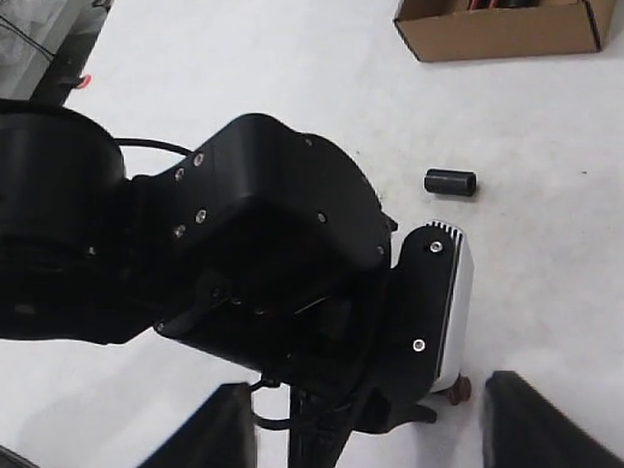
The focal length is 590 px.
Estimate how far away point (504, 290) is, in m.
0.380
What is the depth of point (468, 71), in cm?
46.9
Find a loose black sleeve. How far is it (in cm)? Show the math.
Pixel: (451, 184)
Endpoints: (424, 180), (477, 185)
Size in the image = √((477 − 424)² + (185 − 180)²) = 53 px
Physical size ≈ 3.8 cm
Depth = focal length × physical size / size in the image = 590 × 3.8 / 53 = 42.3 cm
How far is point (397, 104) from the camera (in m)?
0.494
